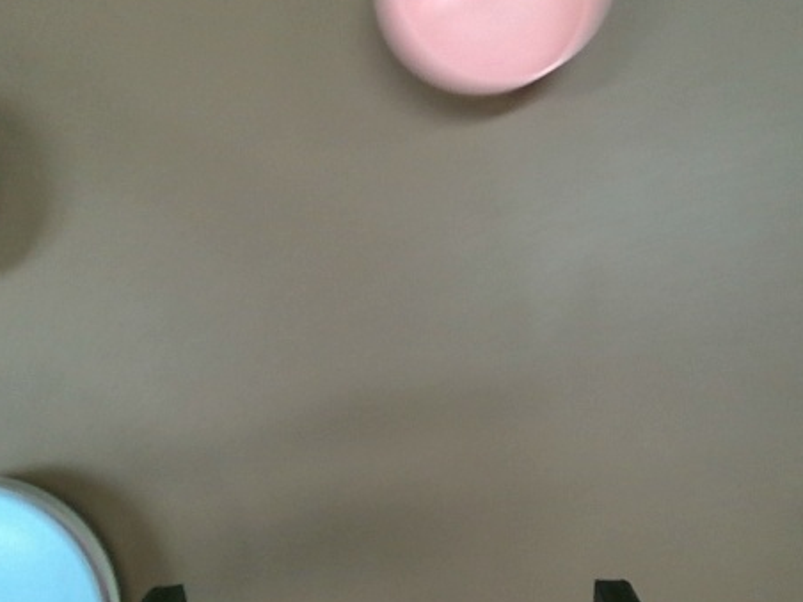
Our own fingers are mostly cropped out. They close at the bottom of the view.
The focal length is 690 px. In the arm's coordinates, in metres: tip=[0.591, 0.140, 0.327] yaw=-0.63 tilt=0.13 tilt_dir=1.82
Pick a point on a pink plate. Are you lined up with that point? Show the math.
Pink plate: pixel (487, 0)
Going straight down, the gripper lands at: (463, 416)
Error right in the picture ≈ 0.019 m
Error up in the picture ≈ 0.279 m
Picture right, in the arm's axes = (cos(yaw), sin(yaw)) = (cos(-0.63), sin(-0.63)) = (0.808, -0.589)
Picture up, in the arm's axes = (-sin(yaw), cos(yaw)) = (0.589, 0.808)
Move = error right × picture right + error up × picture up = 0.019 × (0.808, -0.589) + 0.279 × (0.589, 0.808) = (0.180, 0.214) m
Target = tip + move = (0.591, 0.140) + (0.180, 0.214) = (0.771, 0.354) m
Distance to move = √(0.180² + 0.214²) = 0.280 m
Lined up (within 0.02 m)? 0.280 ≥ 0.02, so no
